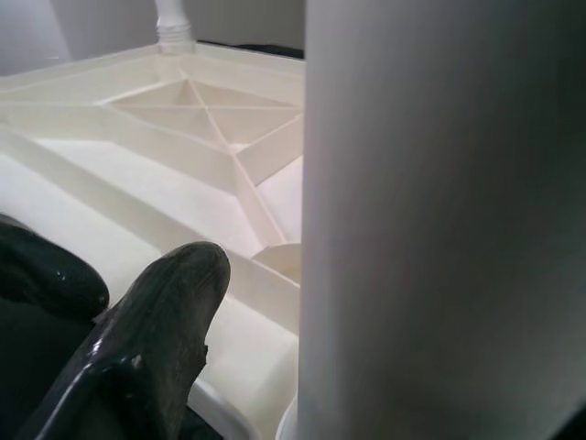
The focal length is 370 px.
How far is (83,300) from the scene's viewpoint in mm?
113

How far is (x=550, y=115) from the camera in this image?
0.043 metres

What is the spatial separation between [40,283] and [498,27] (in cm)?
13.1

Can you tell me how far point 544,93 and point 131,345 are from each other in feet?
0.215

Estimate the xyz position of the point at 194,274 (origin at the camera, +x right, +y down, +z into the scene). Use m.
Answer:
(-0.020, 0.012, 0.078)

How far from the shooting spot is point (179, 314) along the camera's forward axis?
0.223 ft

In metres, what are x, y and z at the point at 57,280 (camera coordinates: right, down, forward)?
(-0.072, 0.020, 0.113)

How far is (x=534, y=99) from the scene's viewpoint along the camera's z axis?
0.043 m

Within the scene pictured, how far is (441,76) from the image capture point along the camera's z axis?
4.5 cm

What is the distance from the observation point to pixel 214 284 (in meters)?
0.085

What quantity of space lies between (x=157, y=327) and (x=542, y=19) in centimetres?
6.7

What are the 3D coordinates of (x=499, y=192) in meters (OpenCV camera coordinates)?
(0.027, -0.003, 0.048)

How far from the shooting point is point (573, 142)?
4.4 cm

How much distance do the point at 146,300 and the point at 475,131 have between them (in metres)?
0.058

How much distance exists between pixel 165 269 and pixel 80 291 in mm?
58

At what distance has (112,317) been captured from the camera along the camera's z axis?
0.205 feet

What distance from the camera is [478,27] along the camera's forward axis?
1.64 inches
